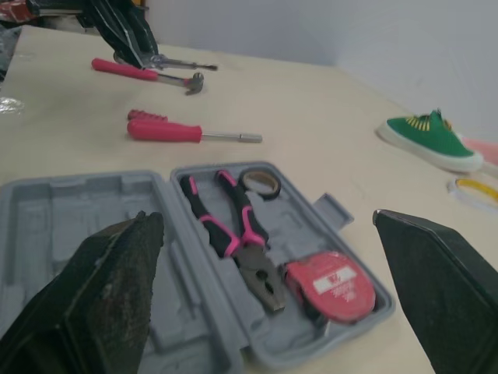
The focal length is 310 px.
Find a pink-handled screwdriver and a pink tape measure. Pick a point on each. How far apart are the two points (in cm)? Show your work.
Pink-handled screwdriver: pixel (156, 130), depth ≈ 36.1 cm
Pink tape measure: pixel (334, 290), depth ≈ 21.6 cm
Gap across the image ≈ 22.2 cm
Depth gap = 36.1 - 21.6 = 14.5 cm
Straight-line distance = √(gap across the image² + depth gap²) = √(22.2² + 14.5²) = 26.5 cm
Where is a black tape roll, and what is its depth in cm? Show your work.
Pixel: (253, 178)
Opposite edges: (242, 172), (280, 191)
Apparent size = √((280 - 242)² + (191 - 172)²) = 42 px
Physical size ≈ 4.4 cm
Distance from the camera = focal length · physical size / apparent size = 310 · 4.4 / 42 = 32.5 cm
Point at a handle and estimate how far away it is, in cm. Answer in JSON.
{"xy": [223, 241], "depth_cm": 23.0}
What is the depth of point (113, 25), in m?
0.220
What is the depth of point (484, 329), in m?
0.057
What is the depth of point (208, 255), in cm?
21.9
